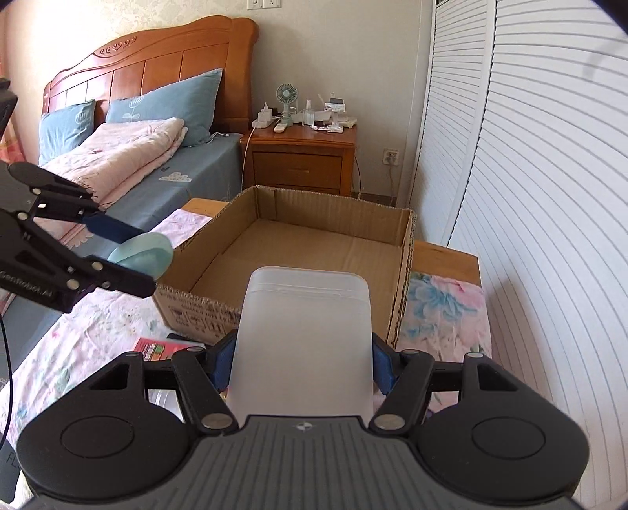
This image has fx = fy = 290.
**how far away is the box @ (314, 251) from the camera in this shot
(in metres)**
Its depth is about 0.415 m.

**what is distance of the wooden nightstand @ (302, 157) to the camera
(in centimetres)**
Maybe 112.8 cm.

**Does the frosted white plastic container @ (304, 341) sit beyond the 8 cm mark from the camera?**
yep

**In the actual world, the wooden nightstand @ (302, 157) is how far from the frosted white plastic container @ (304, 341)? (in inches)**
44.2 in or so.

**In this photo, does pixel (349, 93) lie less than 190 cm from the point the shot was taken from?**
yep

